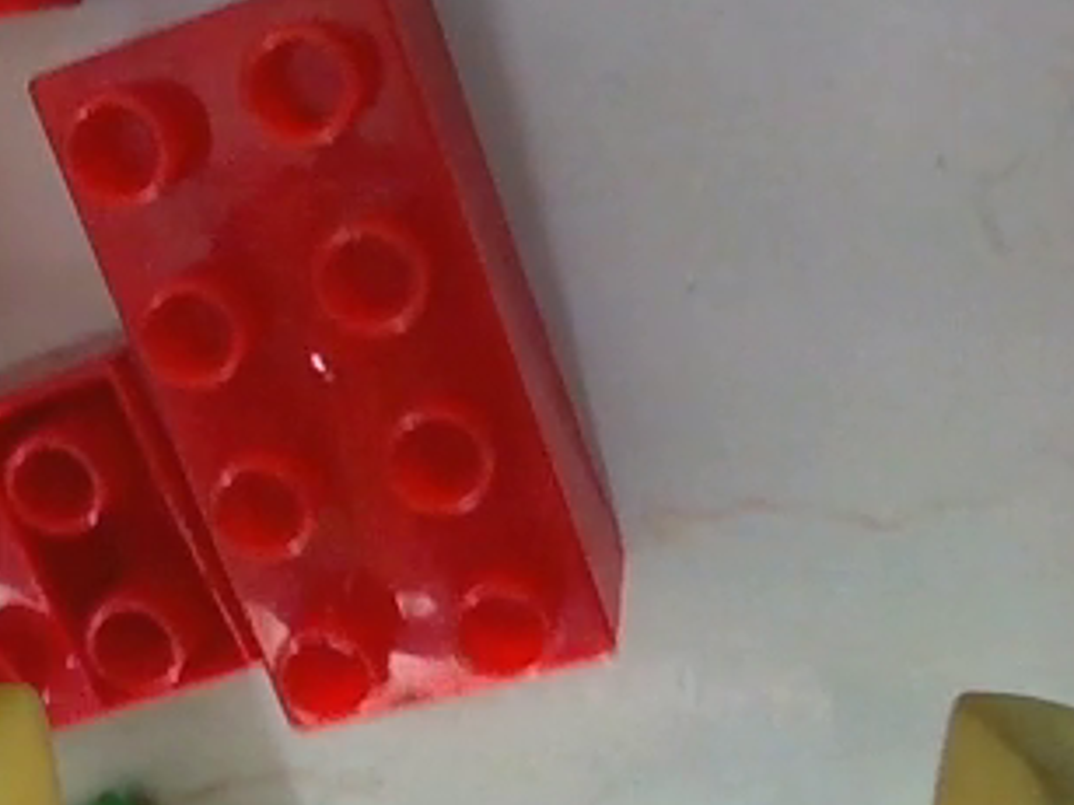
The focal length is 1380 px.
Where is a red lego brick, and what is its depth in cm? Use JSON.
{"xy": [271, 159], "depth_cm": 11.1}
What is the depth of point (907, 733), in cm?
13.8
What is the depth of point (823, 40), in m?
0.12
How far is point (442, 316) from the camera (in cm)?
11.2
